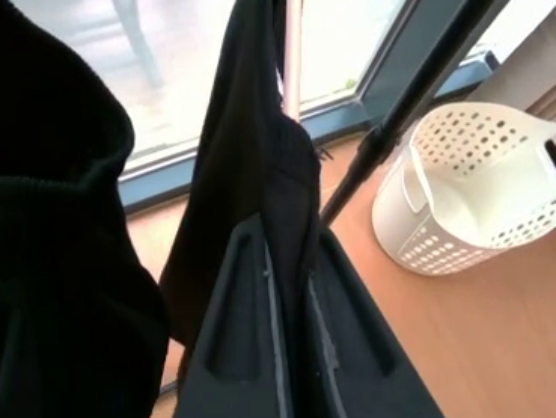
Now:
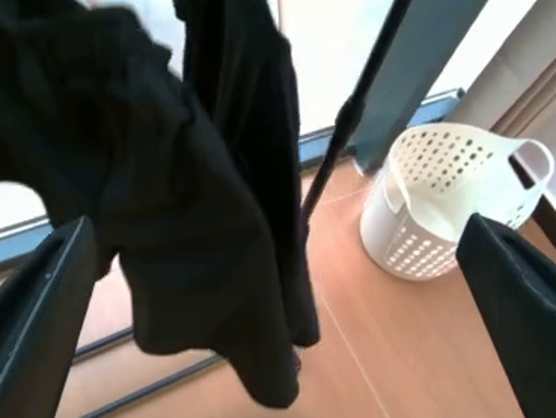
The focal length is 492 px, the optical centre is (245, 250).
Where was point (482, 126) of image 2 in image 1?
[518, 105]
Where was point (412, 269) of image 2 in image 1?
[429, 266]
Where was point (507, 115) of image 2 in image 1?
[547, 95]
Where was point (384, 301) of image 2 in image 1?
[397, 298]
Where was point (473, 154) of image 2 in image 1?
[505, 137]
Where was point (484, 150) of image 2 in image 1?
[517, 132]
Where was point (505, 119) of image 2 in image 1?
[545, 99]
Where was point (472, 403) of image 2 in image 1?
[487, 412]
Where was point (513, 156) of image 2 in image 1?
[551, 141]
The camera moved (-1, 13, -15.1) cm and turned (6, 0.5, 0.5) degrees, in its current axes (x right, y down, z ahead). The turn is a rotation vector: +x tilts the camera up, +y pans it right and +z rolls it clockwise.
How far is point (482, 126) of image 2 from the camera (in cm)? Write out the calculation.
In image 1: (518, 105)
Lens distortion: small
Without the rotation = (518, 105) rotated by (-6, -0.5, -0.5) degrees = (505, 158)
Shift in y = 158 − 126 = 32 px
Pixels from centre = 158 − 250 = -92 px
Depth = (focal length × move down − pixels from centre × move ahead) ÷ shift = (492 × 13 − (-92) × (-15.1)) ÷ 32 = (6396 − 1389.2) ÷ 32 = 5006.8 ÷ 32 = 156.5 cm
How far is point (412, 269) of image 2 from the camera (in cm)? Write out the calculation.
In image 1: (429, 266)
Lens distortion: small
Without the rotation = (429, 266) rotated by (-6, -0.5, -0.5) degrees = (426, 316)
Shift in y = 316 − 269 = 47 px
Pixels from centre = 316 − 250 = 66 px
Depth = (focal length × move down − pixels from centre × move ahead) ÷ shift = (492 × 13 − 66 × (-15.1)) ÷ 47 = (6396 − (-996.6)) ÷ 47 = 7392.6 ÷ 47 = 157.3 cm
